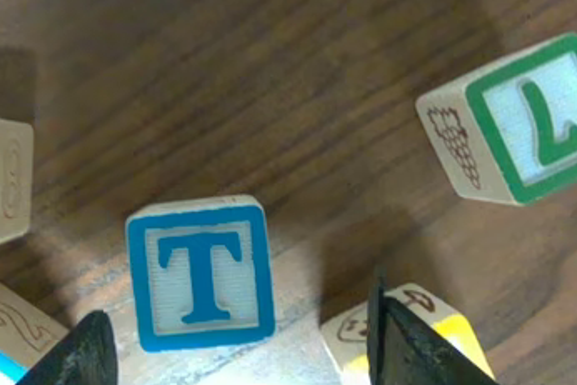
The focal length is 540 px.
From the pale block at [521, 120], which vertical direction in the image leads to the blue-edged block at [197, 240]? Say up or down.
down
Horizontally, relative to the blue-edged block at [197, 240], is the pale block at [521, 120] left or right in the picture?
right
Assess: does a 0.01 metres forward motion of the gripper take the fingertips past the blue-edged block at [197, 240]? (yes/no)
no
